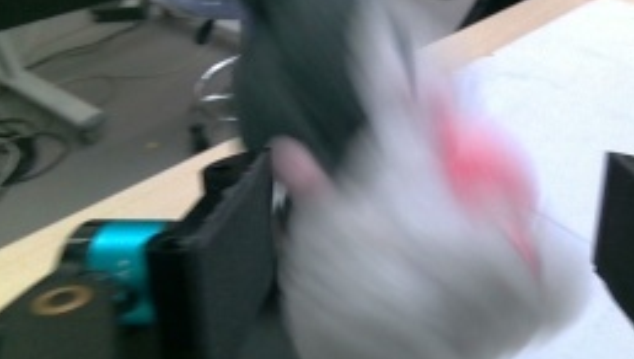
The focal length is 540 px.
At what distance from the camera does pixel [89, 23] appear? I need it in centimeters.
203.3 cm from the camera.

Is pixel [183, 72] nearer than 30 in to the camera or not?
no

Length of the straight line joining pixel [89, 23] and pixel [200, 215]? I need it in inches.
Just about 86.0 in.

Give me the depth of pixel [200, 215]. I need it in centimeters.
Close to 8.2 cm.

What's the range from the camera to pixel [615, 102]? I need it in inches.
I'd estimate 15.1 in.

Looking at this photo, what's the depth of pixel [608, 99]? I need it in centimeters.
I'd estimate 38.6 cm.

